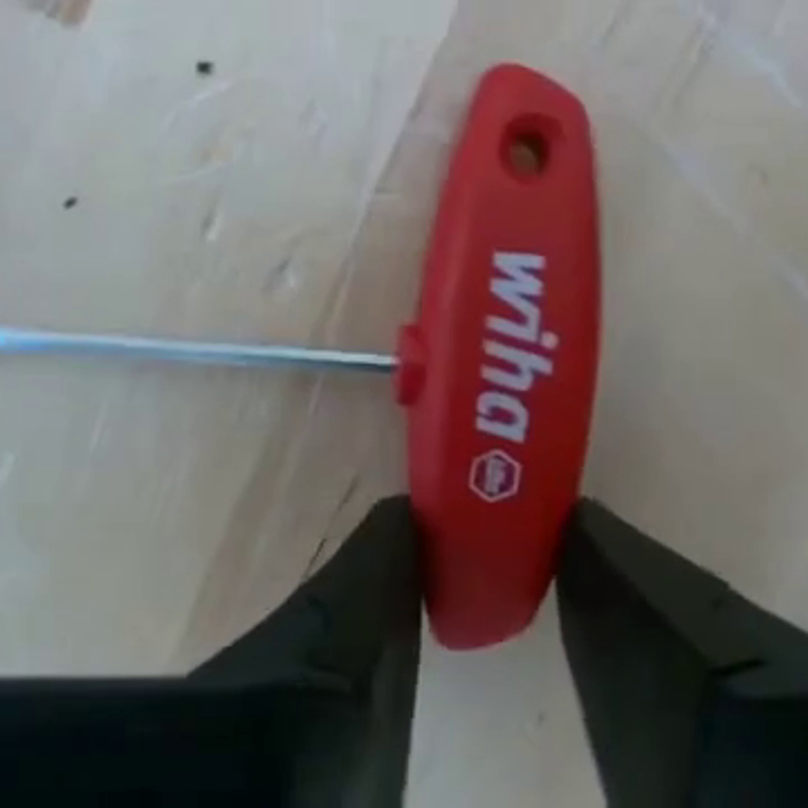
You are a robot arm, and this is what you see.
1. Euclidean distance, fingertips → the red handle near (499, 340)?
1.4 inches
